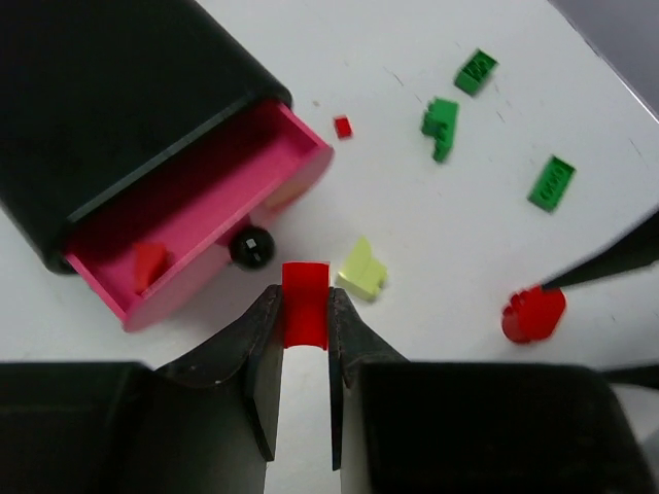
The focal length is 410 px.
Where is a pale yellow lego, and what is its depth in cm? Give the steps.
Location: (362, 273)
Endpoints: (347, 258), (384, 281)
Apparent span = √((384 − 347)² + (281 − 258)²) = 44 px
Real span ≈ 4.1 cm
Distance from the camera = focal length × real span ÷ apparent span = 410 × 4.1 ÷ 44 = 38.2 cm
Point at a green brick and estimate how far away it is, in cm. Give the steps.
Location: (554, 179)
Endpoints: (538, 177), (564, 191)
Apparent span = √((564 − 538)² + (191 − 177)²) = 30 px
Real span ≈ 3.3 cm
Distance from the camera = focal length × real span ÷ apparent span = 410 × 3.3 ÷ 30 = 45.1 cm
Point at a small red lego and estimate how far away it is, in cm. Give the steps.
Location: (533, 311)
Endpoints: (533, 287), (533, 341)
Apparent span = 341 − 287 = 54 px
Real span ≈ 5.2 cm
Distance from the camera = focal length × real span ÷ apparent span = 410 × 5.2 ÷ 54 = 39.5 cm
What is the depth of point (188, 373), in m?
0.07
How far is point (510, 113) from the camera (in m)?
0.50
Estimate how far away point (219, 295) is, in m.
0.40
